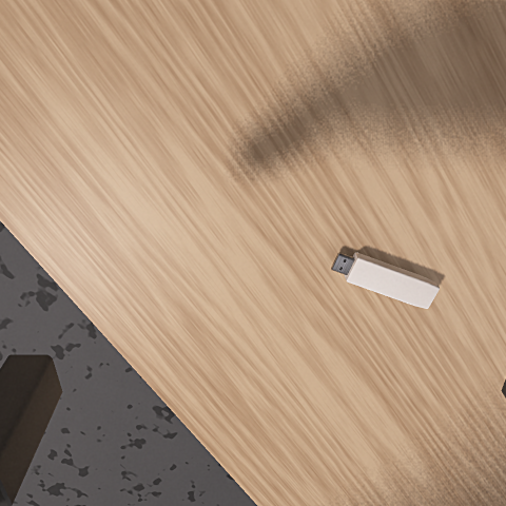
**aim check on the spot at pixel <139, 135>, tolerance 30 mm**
No

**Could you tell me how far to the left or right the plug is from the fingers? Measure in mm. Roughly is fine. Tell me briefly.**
Probably 49 mm right.

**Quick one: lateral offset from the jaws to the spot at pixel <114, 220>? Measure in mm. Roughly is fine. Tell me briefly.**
Roughly 63 mm left for the spot at pixel <114, 220>.

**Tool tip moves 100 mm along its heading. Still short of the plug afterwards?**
No

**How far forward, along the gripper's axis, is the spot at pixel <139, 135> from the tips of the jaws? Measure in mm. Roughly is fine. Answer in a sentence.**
That'd be 95 mm.

